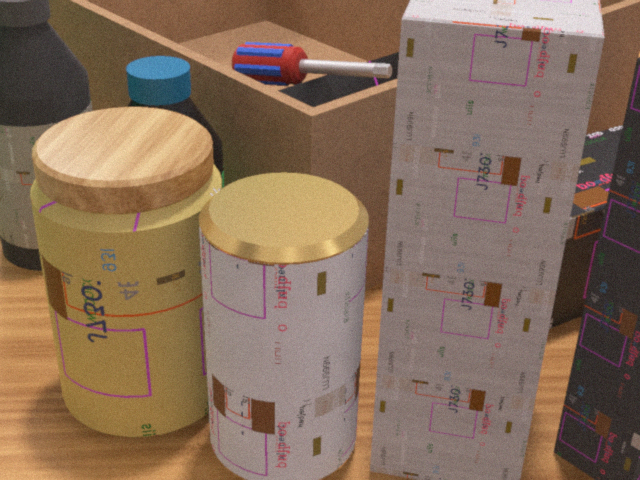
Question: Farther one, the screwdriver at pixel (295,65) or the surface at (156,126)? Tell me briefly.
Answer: The screwdriver at pixel (295,65) is the more distant one.

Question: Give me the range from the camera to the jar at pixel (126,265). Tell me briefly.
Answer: The jar at pixel (126,265) sits about 36.5 cm away.

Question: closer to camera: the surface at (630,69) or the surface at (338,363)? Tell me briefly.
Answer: Looks like the surface at (338,363).

